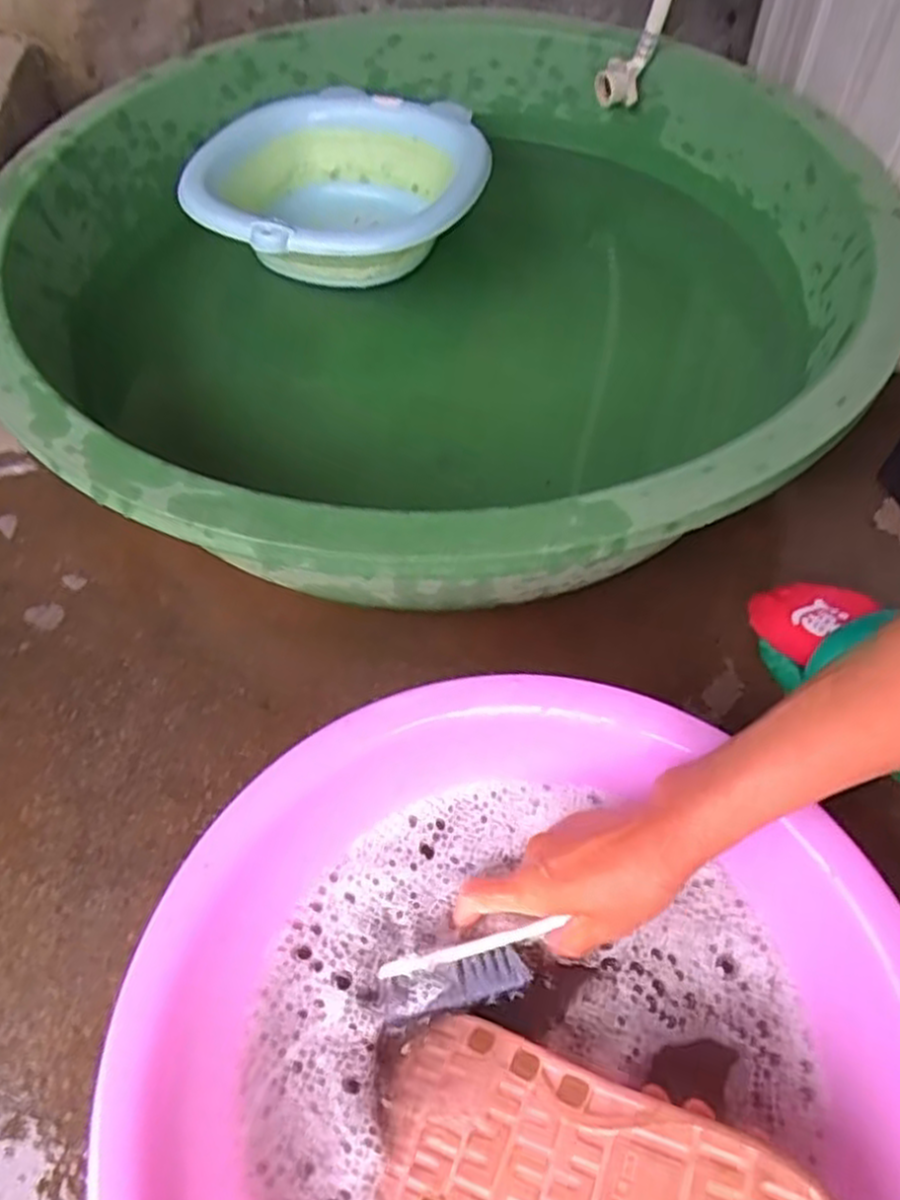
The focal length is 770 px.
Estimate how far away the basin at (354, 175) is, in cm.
77.7
